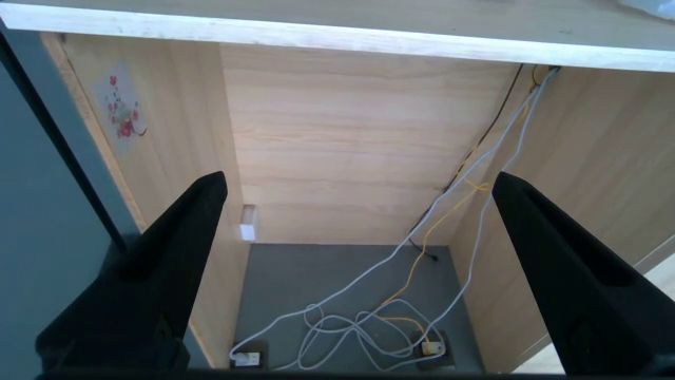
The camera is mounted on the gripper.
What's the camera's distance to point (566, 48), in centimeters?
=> Roughly 24.4cm.
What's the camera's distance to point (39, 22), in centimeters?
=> Roughly 21.9cm.
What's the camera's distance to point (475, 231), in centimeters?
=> Roughly 116.6cm.
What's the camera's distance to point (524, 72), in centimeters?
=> Roughly 85.5cm.
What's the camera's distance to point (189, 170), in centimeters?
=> Roughly 58.2cm.
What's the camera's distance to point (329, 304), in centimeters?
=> Roughly 118.6cm.
